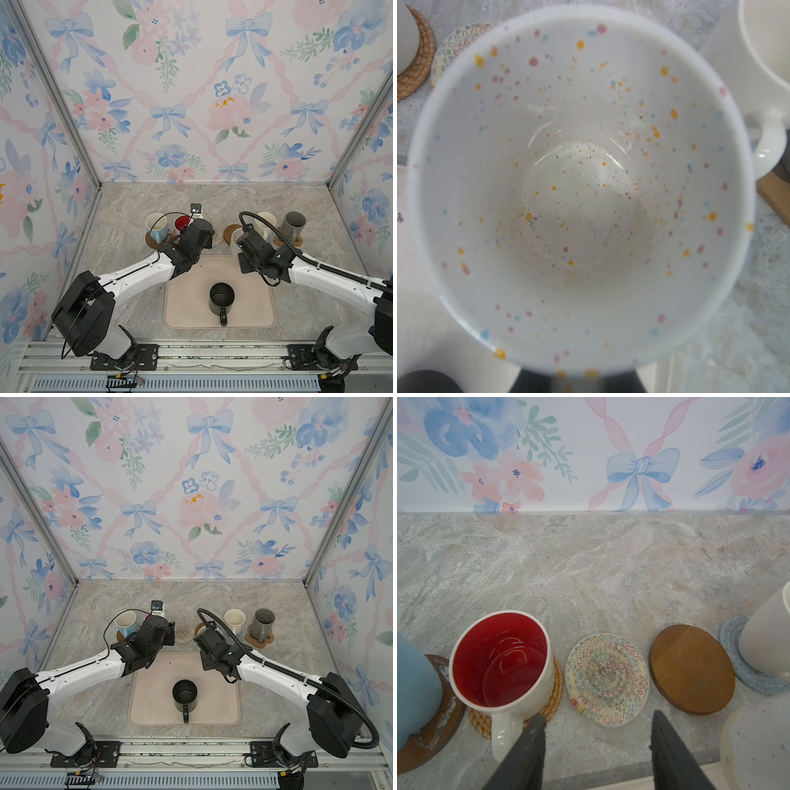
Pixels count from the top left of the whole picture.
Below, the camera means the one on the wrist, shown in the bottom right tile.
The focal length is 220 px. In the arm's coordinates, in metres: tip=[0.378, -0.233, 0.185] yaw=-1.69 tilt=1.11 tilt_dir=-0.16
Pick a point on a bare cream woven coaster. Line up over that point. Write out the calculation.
Bare cream woven coaster: pixel (606, 679)
Where the gripper would land: (578, 756)
Offset right in the image ~ 0.032 m
Offset up in the image ~ 0.072 m
Image right, in the arm's axes = (cos(yaw), sin(yaw)) = (cos(-1.69), sin(-1.69)) = (-0.119, -0.993)
Image up, in the arm's axes = (-sin(yaw), cos(yaw)) = (0.993, -0.119)
Move = offset right * image right + offset up * image up = 0.032 * (-0.119, -0.993) + 0.072 * (0.993, -0.119) = (0.068, -0.040) m
New position = tip + move = (0.378, -0.233) + (0.068, -0.040) = (0.446, -0.273) m
Length of the move = sqrt(0.068**2 + (-0.040)**2) = 0.079 m
Lined up to begin with (within 0.02 m)? 0.079 >= 0.02, so no
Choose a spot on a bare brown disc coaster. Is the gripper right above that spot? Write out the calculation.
Bare brown disc coaster: pixel (691, 669)
Where the gripper would land: (578, 756)
Offset right in the image ~ 0.141 m
Offset up in the image ~ 0.084 m
Image right, in the arm's axes = (cos(yaw), sin(yaw)) = (cos(-1.69), sin(-1.69)) = (-0.119, -0.993)
Image up, in the arm's axes = (-sin(yaw), cos(yaw)) = (0.993, -0.119)
Move = offset right * image right + offset up * image up = 0.141 * (-0.119, -0.993) + 0.084 * (0.993, -0.119) = (0.067, -0.150) m
New position = tip + move = (0.378, -0.233) + (0.067, -0.150) = (0.445, -0.383) m
Length of the move = sqrt(0.067**2 + (-0.150)**2) = 0.164 m
Lined up (within 0.02 m)? 0.164 >= 0.02, so no
